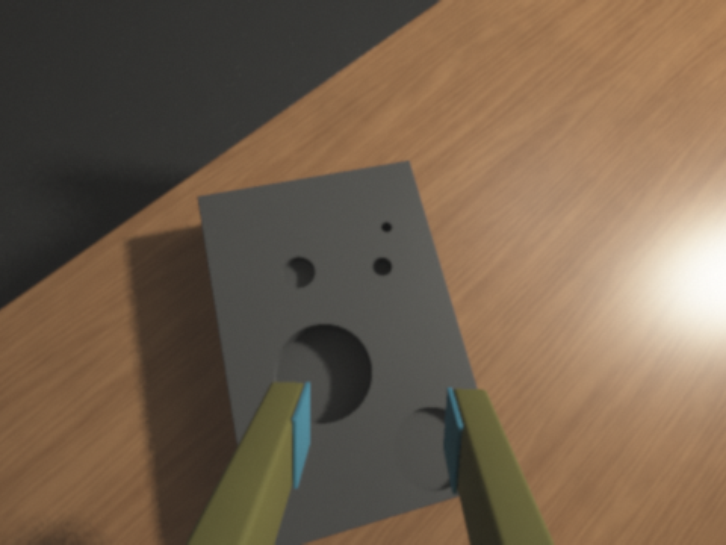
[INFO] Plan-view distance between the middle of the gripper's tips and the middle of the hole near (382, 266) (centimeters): 8
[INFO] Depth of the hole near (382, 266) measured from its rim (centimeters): 1
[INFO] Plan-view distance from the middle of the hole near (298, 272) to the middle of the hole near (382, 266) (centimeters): 5
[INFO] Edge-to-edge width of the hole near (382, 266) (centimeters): 1
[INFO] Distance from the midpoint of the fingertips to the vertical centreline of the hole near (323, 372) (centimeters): 3
